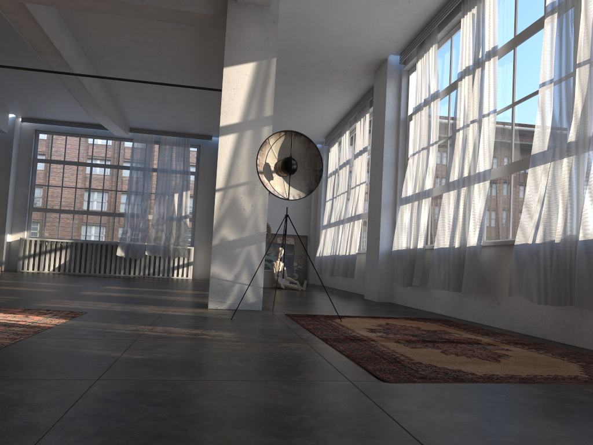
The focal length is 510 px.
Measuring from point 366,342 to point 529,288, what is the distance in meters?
1.55

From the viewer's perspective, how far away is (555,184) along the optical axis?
166 inches

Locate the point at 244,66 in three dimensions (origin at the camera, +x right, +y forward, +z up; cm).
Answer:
(-84, 581, 189)

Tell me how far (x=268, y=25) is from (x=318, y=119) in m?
6.22

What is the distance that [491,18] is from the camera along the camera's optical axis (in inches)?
219

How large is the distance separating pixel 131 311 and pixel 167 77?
628cm

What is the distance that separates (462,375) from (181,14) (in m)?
5.23

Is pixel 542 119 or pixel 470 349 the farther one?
pixel 542 119

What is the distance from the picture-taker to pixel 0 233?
1297 cm

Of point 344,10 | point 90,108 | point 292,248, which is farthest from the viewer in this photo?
point 292,248

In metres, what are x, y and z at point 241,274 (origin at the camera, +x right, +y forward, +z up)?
(-0.85, 5.68, -0.45)

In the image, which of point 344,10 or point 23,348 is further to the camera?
point 344,10

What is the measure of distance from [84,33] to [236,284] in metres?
5.19

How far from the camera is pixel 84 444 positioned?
142 cm

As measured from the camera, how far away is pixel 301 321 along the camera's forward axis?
4.76m

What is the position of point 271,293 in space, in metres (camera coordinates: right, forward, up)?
(-0.82, 9.00, -1.05)

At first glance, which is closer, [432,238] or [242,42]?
[242,42]

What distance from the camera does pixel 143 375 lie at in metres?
2.27

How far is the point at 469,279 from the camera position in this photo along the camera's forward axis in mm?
5272

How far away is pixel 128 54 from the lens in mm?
8772

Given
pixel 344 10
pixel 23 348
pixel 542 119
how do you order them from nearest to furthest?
pixel 23 348, pixel 542 119, pixel 344 10

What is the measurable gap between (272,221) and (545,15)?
1079 centimetres

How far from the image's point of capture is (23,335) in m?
3.19
